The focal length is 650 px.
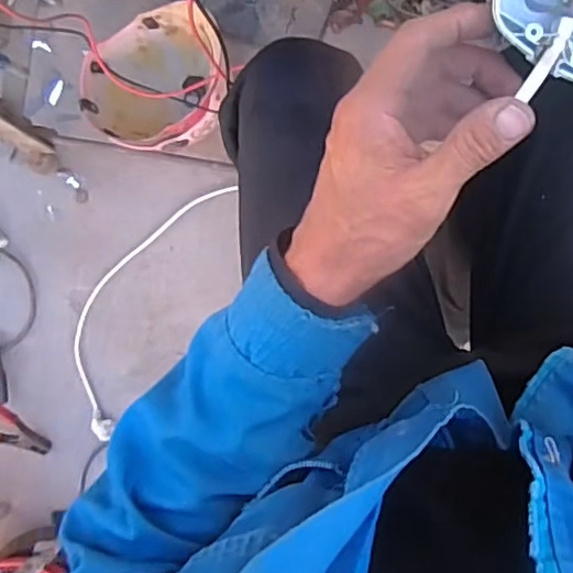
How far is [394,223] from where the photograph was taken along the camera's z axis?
0.300 meters

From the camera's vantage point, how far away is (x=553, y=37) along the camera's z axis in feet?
0.908

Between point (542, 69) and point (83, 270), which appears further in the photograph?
point (83, 270)

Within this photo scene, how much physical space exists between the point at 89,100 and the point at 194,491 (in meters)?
0.923

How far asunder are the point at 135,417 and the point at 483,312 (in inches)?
13.34

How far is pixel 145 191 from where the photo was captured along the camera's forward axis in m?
1.234

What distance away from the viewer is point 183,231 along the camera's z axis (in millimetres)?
1220

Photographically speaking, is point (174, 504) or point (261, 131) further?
point (261, 131)

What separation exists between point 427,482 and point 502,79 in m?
0.221

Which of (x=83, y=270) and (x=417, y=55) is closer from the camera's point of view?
(x=417, y=55)

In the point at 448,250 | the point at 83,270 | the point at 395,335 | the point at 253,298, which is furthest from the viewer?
the point at 83,270

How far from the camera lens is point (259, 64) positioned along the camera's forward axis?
1.738ft

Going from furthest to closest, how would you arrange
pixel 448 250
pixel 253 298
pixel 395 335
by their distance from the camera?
pixel 448 250 > pixel 395 335 > pixel 253 298

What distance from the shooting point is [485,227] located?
1.850 ft

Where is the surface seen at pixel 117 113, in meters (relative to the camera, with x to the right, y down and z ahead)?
(-0.294, -0.315, 1.164)

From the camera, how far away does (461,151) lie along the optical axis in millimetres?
282

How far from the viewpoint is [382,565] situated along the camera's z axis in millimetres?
315

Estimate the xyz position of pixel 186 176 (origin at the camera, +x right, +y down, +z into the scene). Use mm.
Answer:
(-175, -208, 1192)

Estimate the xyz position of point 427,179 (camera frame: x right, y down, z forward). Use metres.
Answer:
(0.066, -0.050, 0.288)

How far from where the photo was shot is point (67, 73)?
130.0 cm

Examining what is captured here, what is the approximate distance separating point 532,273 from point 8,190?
1.092 metres

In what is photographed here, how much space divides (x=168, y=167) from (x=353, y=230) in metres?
0.947

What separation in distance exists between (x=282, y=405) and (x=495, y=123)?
18.4cm
